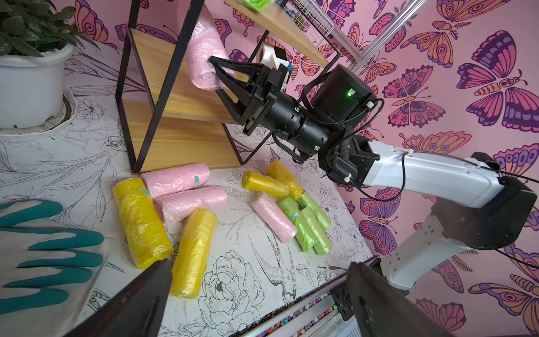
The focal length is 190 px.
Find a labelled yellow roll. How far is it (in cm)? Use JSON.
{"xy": [257, 183], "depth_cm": 53.2}
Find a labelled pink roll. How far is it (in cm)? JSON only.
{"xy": [266, 208], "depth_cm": 49.8}
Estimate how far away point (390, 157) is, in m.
0.285
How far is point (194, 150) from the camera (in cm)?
50.0
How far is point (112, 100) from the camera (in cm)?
44.7
